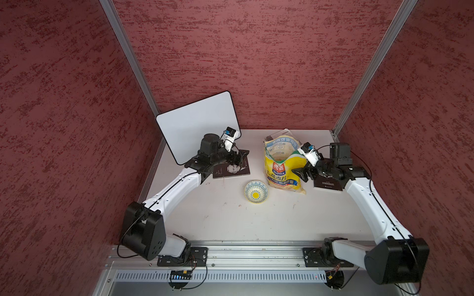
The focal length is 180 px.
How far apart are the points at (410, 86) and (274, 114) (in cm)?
65.4
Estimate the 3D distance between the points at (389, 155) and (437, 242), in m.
0.351
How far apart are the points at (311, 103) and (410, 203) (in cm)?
67.7
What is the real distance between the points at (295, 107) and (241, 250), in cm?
84.6
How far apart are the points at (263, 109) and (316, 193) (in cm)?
58.3
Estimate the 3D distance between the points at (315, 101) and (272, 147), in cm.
46.7
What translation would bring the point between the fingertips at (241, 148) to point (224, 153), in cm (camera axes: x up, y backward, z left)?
-1.9, 10.4, 6.7
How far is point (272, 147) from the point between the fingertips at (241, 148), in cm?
16.0
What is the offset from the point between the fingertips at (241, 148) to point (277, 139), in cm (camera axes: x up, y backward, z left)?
4.3, -4.0, -17.0
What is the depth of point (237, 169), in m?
1.021
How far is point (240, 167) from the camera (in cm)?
102.8
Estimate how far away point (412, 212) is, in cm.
70.5
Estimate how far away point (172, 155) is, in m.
0.951
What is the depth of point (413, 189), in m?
0.703
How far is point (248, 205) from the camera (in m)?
0.888
